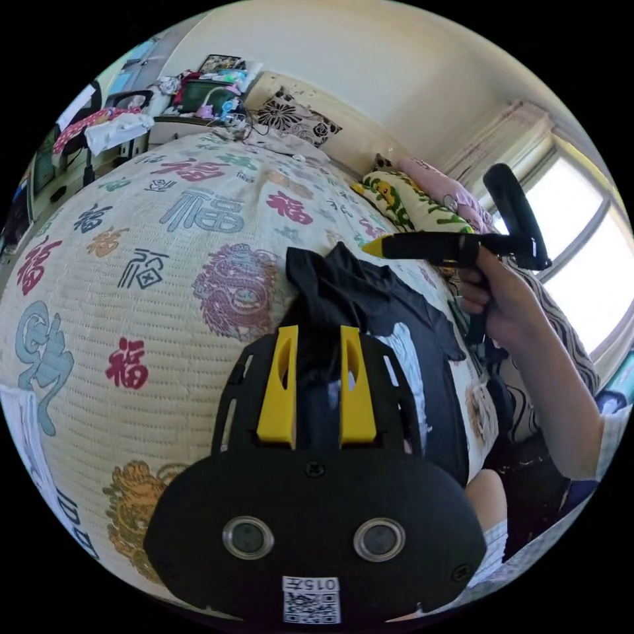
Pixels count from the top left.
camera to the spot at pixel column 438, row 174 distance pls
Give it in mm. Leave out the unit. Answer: 1003
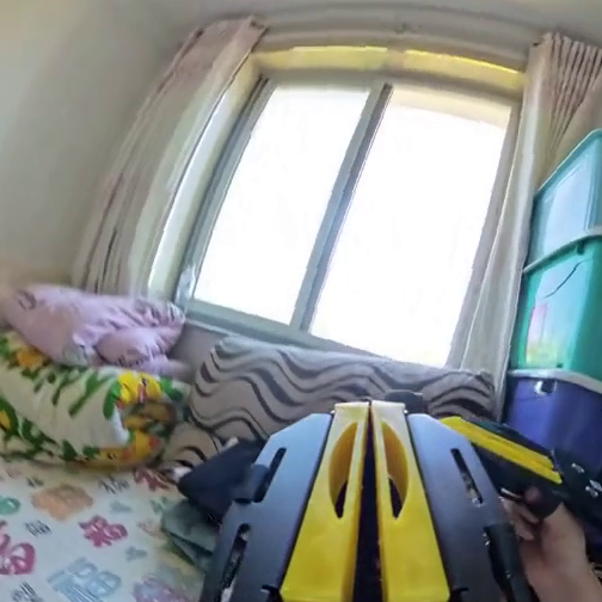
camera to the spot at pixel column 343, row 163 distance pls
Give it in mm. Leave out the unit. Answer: 1928
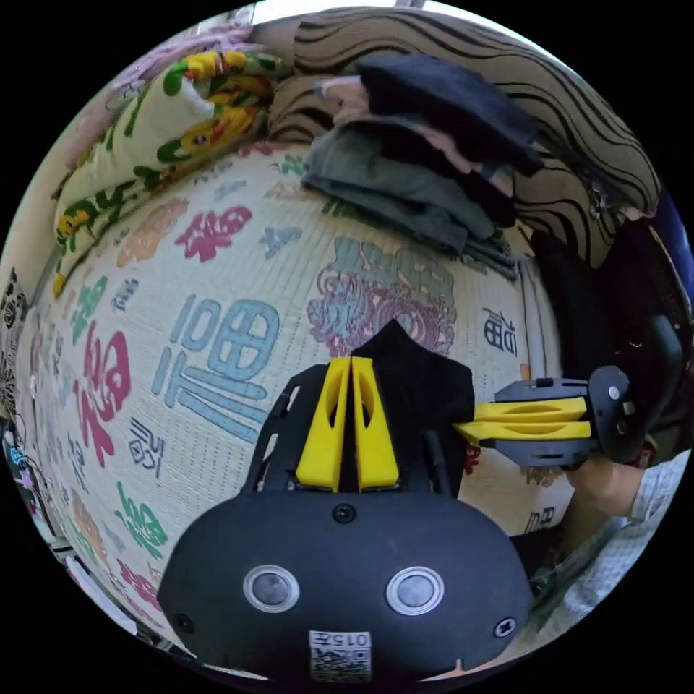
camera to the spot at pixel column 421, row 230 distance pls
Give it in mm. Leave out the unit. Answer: 278
